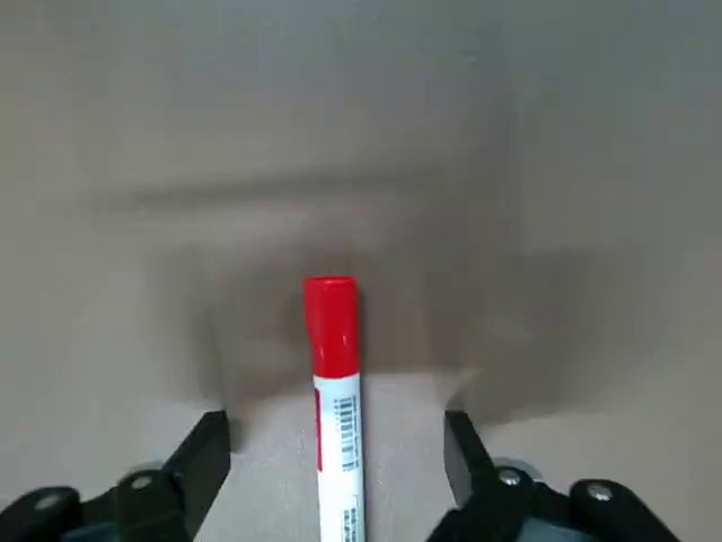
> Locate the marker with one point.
(332, 373)
